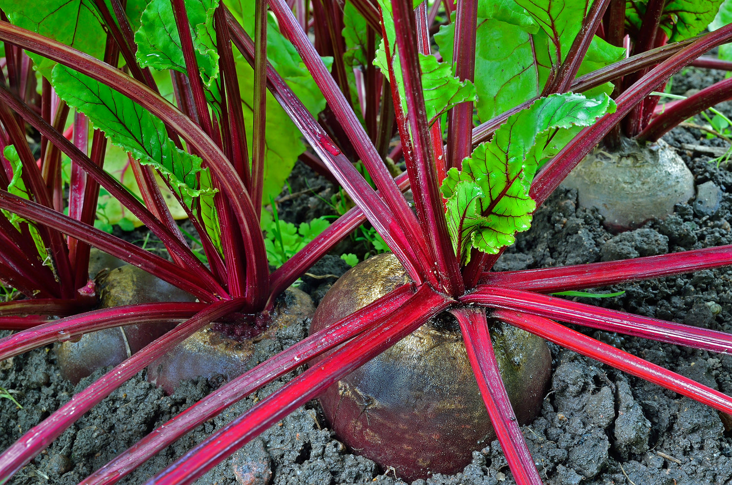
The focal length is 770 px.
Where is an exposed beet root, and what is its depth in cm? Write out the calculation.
Position in the image: (225, 347)
Edge pixels: (152, 382), (311, 303)
Span in pixels = √((311 − 152)² + (382 − 303)²) = 178 px
Real span ≈ 7.5 cm
Depth = focal length × real span ÷ span in pixels = 770 × 7.5 ÷ 178 = 32.4 cm
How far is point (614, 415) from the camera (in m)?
0.30
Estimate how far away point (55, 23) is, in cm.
31.3
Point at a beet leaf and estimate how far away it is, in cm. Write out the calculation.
Position in the image: (511, 171)
Edge pixels: (452, 242), (577, 95)
Span in pixels = √((577 − 452)² + (242 − 95)²) = 193 px
Real span ≈ 6.3 cm
Depth = focal length × real span ÷ span in pixels = 770 × 6.3 ÷ 193 = 25.1 cm
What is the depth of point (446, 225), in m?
0.27
